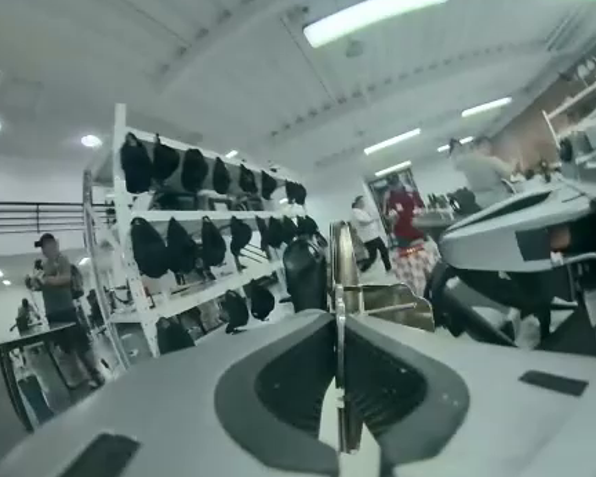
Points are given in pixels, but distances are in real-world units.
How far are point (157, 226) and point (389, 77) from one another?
3.142 meters

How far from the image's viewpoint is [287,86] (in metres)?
2.106

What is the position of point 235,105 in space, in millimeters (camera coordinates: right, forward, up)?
(-819, 2241, 1590)

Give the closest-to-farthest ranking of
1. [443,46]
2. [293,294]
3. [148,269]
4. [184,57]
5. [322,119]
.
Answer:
[148,269]
[293,294]
[184,57]
[443,46]
[322,119]

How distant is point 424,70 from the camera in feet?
6.762

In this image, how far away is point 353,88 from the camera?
237.0 cm

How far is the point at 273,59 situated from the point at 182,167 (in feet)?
5.002

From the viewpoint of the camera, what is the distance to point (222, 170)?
132.9 centimetres

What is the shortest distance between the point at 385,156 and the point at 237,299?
16.498 feet

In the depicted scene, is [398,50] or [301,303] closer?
[301,303]

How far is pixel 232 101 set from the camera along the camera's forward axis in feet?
7.047

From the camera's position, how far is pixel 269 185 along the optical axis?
1825mm

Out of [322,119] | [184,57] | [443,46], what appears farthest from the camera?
[322,119]

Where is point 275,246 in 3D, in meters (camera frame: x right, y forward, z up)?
(-0.182, 1.678, -0.062)

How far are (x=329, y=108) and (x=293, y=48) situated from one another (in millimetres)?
1322

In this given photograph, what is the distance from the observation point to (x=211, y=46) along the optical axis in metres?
1.173

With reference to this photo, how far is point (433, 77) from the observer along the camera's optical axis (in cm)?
204.1

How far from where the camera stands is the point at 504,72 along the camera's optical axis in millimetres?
1876

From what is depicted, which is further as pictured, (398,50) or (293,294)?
(398,50)

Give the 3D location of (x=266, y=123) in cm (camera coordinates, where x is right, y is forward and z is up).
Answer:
(-50.4, 282.1, 168.1)

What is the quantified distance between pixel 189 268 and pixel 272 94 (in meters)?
2.256

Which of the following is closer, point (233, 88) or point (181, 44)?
point (181, 44)

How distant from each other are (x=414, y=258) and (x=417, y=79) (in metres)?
2.564
